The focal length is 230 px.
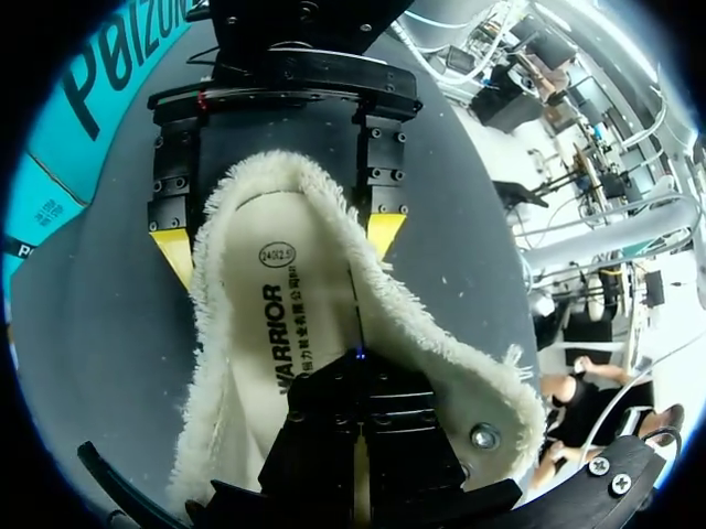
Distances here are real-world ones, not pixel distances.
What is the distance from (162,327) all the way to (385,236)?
0.138m

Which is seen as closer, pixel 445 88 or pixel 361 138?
pixel 361 138

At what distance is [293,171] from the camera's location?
0.096 m

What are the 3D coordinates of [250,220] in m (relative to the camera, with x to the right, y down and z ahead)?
(-0.050, -0.023, 0.098)

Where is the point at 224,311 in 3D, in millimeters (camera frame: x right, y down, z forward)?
(-58, 18, 88)

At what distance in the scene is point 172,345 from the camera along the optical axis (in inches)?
3.74

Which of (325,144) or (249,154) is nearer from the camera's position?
(249,154)

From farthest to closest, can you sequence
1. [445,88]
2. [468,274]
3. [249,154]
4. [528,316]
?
[445,88] > [528,316] > [468,274] > [249,154]

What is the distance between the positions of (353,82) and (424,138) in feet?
0.437

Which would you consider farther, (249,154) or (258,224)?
(249,154)

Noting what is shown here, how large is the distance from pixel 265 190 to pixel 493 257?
192 mm

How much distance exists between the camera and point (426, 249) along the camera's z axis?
0.161 metres

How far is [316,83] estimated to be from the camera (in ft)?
0.242

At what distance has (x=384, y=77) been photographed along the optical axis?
83 mm

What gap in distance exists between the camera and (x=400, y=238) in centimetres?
15.5

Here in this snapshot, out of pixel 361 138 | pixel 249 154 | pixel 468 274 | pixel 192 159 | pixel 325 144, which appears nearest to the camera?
pixel 192 159

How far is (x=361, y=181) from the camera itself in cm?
11.5

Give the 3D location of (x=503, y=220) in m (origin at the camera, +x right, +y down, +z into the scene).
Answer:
(0.152, -0.052, 0.208)

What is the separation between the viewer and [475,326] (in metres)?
0.166

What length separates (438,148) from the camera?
0.631 ft

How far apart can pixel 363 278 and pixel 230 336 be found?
6.4cm

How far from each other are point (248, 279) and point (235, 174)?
48 millimetres

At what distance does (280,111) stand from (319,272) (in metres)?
0.136
